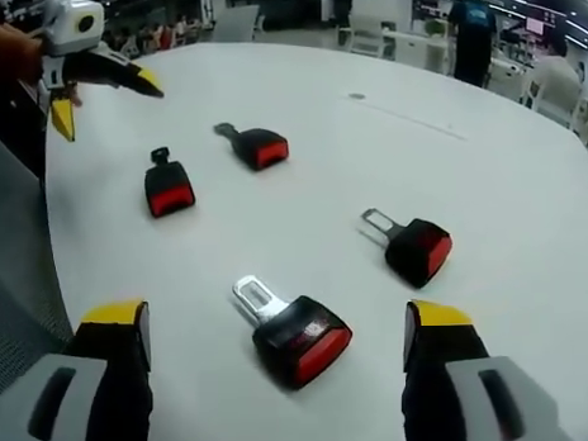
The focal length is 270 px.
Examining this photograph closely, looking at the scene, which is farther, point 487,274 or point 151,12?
point 151,12

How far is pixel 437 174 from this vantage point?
0.34 meters

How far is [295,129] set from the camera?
17.03 inches

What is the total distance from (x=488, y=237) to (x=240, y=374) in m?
0.28

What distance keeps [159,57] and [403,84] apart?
4.955 feet

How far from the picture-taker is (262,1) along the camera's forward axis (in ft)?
14.73

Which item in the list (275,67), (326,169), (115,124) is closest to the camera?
(326,169)

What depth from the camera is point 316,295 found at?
0.687ft

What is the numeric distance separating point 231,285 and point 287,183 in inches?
5.95

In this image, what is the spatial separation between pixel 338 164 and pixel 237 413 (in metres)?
0.31

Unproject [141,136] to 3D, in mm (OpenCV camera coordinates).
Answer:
(-291, -157, 436)

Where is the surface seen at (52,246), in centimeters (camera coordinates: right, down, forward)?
(-28.7, 4.2, 22.5)

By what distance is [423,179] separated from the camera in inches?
12.96

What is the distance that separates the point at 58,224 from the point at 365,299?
370 millimetres

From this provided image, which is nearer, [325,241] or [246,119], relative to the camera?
[325,241]

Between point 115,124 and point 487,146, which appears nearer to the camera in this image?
point 487,146

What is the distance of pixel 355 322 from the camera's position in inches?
7.53

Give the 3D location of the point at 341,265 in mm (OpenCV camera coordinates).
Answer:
(42, 40, 232)

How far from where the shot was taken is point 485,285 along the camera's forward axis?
20.5 cm

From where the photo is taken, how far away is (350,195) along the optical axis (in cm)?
30.3

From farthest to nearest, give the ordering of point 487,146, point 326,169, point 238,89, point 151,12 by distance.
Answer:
1. point 151,12
2. point 238,89
3. point 487,146
4. point 326,169

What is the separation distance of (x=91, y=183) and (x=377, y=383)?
432mm

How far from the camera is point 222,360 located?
16.7 centimetres
